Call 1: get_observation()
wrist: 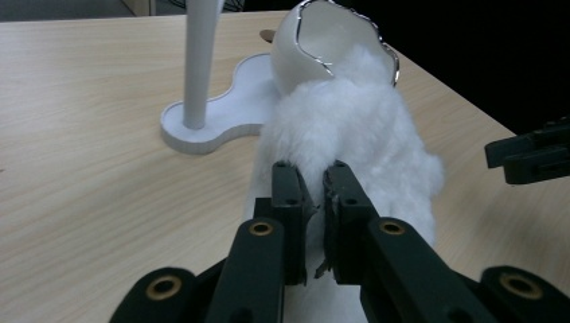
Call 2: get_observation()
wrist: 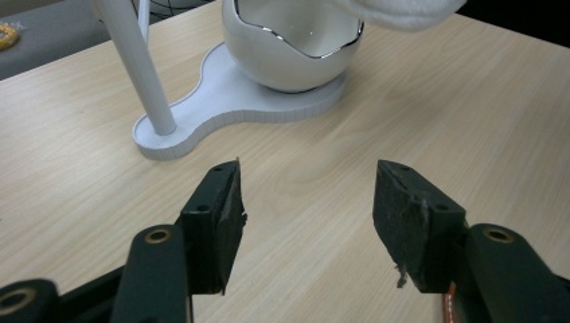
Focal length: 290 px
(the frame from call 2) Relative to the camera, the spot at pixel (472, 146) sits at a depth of 27.9 centimetres.
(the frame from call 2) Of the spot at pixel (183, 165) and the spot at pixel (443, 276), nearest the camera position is the spot at pixel (443, 276).
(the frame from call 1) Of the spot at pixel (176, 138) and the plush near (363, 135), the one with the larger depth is the spot at pixel (176, 138).
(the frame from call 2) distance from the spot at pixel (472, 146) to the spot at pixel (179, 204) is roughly 27.3 centimetres
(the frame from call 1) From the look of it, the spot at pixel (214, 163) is 25.9 centimetres from the camera.
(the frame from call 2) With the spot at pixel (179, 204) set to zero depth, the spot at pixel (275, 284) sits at -3.8 centimetres.
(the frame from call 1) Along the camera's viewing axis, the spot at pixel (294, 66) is 26.2 centimetres out.
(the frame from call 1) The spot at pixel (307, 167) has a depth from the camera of 10.7 centimetres.
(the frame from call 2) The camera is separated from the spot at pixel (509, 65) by 37.1 centimetres.
